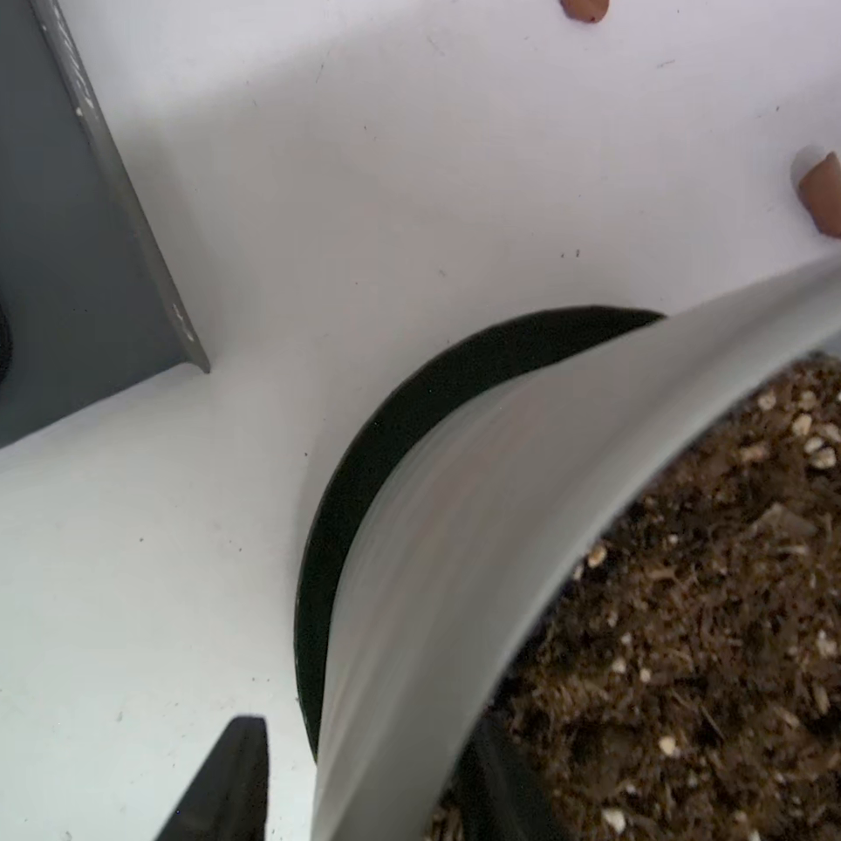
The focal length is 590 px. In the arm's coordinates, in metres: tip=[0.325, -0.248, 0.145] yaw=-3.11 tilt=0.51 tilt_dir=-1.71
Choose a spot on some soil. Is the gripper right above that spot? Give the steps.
Soil: pixel (817, 729)
Going straight down, the gripper lands at: (367, 743)
Offset right in the picture ≈ 0.118 m
Offset up in the picture ≈ -0.024 m (as if seen from straight overhead; perspective puts the point's pixel above the landing spot)
Picture right, in the arm's axes = (cos(yaw), sin(yaw)) = (cos(-3.11), sin(-3.11)) = (-1.000, -0.032)
Picture up, in the arm's axes = (-sin(yaw), cos(yaw)) = (0.032, -1.000)
Move = offset right × picture right + offset up × picture up = 0.118 × (-1.000, -0.032) + (-0.024) × (0.032, -1.000) = (-0.119, 0.020) m
Target = tip + move = (0.325, -0.248) + (-0.119, 0.020) = (0.206, -0.228) m
Distance to move = √((-0.119)² + 0.020²) = 0.121 m
Lined up (within 0.02 m)? 0.121 ≥ 0.02, so no
